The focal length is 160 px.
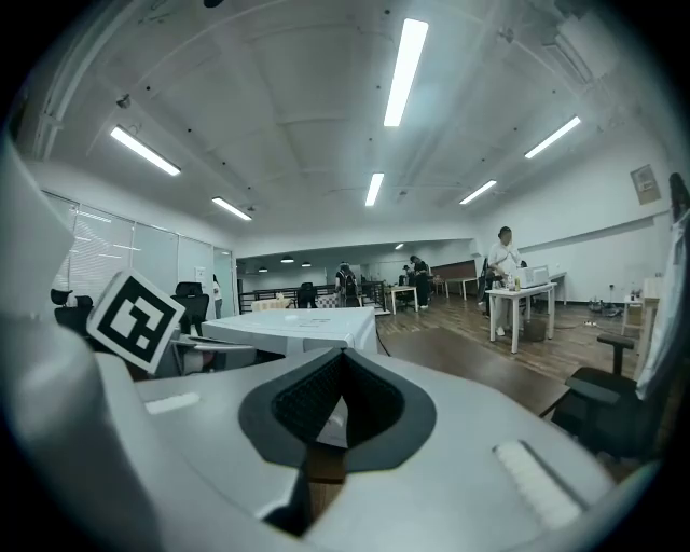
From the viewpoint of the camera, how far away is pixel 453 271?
5.408 m

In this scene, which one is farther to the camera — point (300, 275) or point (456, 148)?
point (300, 275)

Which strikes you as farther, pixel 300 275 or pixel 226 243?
pixel 300 275

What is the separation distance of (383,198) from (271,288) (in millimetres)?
4820

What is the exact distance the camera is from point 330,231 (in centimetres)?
491.6

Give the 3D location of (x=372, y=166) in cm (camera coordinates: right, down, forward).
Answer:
(63.3, -238.9, 337.8)

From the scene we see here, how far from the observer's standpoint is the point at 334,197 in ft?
15.083

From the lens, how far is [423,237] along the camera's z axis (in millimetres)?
4937

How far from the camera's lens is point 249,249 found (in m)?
4.813

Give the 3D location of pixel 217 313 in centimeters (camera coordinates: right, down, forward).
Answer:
(-335.2, 113.3, 358.0)

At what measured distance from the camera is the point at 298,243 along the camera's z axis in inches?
192.35

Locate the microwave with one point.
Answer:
(307, 323)

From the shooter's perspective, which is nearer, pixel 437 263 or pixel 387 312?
pixel 387 312

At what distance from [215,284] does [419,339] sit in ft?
15.763

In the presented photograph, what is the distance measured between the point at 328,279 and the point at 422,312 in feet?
10.500

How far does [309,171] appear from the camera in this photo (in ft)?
11.229

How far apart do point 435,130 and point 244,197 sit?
464.0 centimetres

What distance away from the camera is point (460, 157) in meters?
2.711
